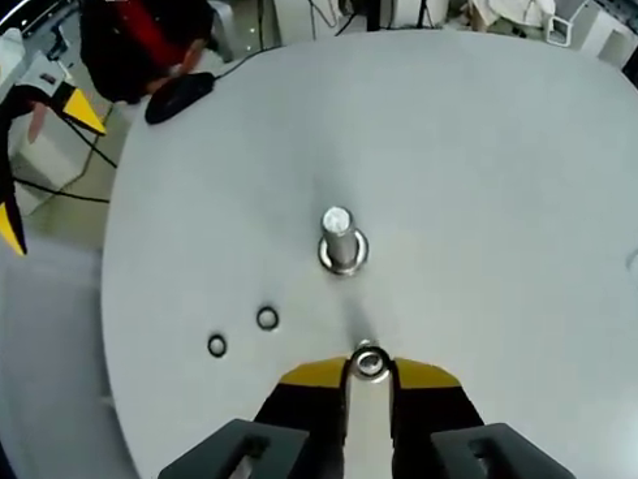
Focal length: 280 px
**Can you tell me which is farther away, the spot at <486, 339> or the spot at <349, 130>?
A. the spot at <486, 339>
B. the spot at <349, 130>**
B.

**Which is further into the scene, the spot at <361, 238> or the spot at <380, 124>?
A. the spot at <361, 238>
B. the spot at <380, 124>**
B.

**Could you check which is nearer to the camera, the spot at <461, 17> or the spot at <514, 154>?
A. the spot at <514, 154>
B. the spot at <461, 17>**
A.

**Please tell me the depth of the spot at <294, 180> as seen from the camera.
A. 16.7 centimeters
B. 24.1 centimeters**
B.

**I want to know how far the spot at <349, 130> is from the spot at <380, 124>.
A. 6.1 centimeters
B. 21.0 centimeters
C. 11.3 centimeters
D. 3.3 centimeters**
D.

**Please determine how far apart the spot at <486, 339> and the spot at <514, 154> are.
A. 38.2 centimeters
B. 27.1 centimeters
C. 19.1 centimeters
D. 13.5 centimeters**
C.

